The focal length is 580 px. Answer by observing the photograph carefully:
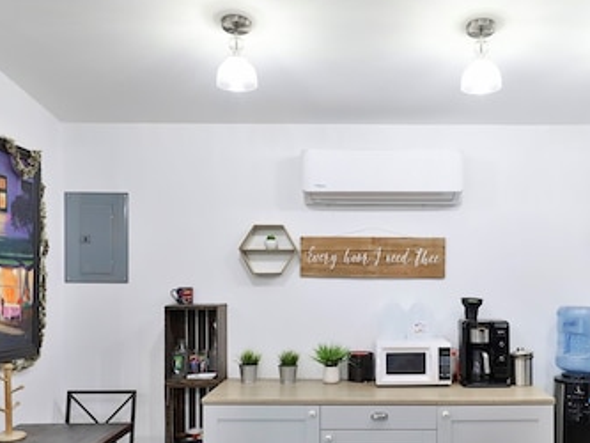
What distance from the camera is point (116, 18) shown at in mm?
2522

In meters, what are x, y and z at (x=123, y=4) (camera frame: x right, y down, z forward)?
(-0.64, -0.82, 2.40)

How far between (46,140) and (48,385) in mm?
1457

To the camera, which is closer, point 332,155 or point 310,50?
point 310,50

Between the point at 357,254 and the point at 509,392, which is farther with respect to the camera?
the point at 357,254

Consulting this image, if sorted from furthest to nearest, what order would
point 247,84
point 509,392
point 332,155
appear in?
point 332,155 → point 509,392 → point 247,84

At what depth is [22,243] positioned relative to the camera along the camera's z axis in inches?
128

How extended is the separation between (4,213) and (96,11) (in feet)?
3.97

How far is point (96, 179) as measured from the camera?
12.8 ft

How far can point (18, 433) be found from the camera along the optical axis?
2.85 m

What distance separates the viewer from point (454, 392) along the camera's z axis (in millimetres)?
3057

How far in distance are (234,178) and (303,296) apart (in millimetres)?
880

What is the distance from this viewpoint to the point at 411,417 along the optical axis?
9.62 feet

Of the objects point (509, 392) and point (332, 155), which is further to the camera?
point (332, 155)

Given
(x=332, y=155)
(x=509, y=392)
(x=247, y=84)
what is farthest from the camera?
(x=332, y=155)

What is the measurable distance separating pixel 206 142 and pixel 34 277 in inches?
50.5

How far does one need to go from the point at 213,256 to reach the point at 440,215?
147 centimetres

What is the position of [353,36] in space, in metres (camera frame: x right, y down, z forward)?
(0.26, -0.79, 2.56)

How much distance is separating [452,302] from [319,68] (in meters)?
1.67

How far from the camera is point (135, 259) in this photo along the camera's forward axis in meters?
3.82

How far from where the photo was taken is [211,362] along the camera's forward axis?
3.59 metres

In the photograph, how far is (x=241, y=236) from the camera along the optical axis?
3.77 metres

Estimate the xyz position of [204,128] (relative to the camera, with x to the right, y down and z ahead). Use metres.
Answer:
(-0.56, -0.58, 3.86)
